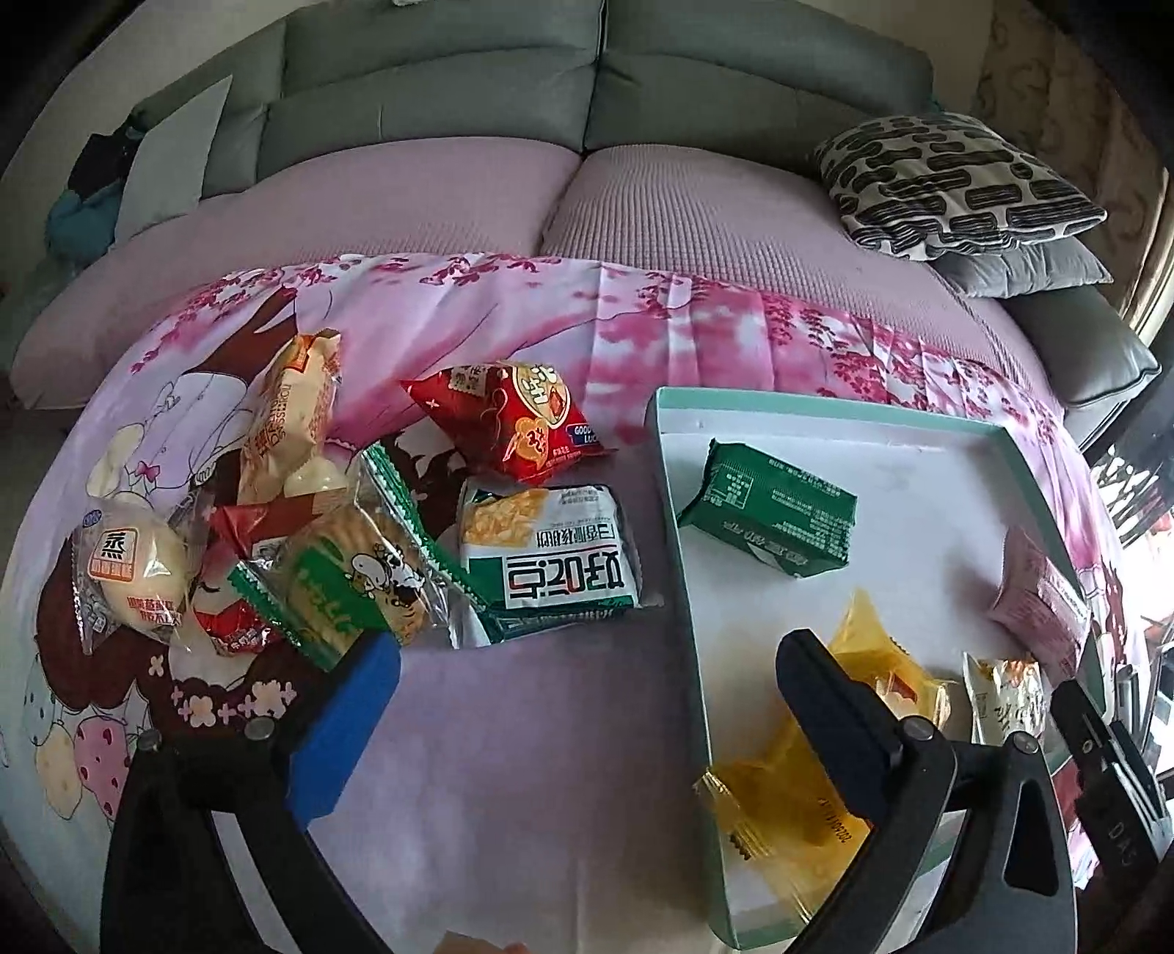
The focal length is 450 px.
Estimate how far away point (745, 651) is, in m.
0.17
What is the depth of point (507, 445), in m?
0.16
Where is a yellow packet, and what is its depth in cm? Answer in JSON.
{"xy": [799, 791], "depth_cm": 10.5}
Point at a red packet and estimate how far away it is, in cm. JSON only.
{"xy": [515, 423], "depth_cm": 16.4}
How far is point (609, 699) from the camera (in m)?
0.16
